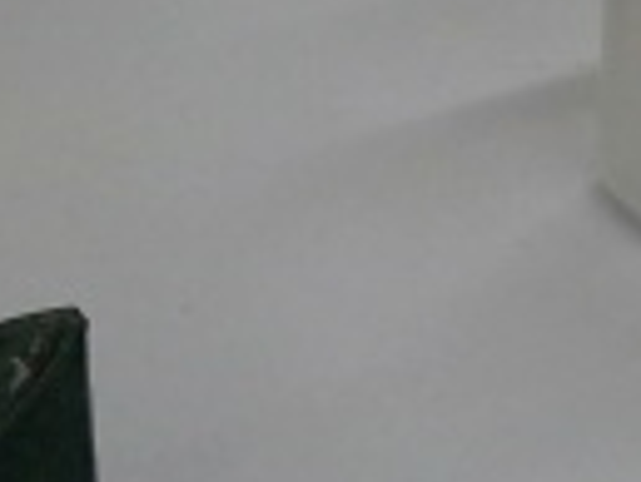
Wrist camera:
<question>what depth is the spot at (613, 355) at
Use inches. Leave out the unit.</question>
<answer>10.2</answer>
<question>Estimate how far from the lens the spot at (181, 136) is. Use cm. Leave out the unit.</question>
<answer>33.7</answer>
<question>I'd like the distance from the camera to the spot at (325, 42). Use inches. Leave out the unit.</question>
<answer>14.9</answer>
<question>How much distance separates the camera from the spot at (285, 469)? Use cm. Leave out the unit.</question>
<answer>23.5</answer>
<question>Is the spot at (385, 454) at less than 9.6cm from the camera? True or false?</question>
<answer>False</answer>
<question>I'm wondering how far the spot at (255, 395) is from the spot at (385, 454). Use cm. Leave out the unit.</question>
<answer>3.5</answer>
